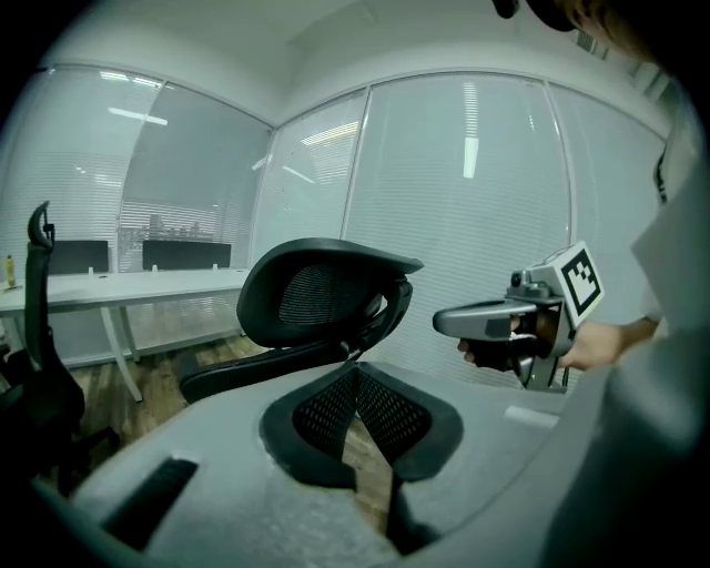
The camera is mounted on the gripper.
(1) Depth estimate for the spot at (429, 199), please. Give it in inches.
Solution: 29.6 in.
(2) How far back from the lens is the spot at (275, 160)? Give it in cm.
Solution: 137.7 cm.
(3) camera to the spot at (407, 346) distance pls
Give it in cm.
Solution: 85.1 cm.
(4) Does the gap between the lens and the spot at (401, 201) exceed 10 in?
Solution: Yes.
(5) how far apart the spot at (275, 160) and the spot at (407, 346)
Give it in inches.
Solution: 78.2 in.
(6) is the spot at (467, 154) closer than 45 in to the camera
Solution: Yes.
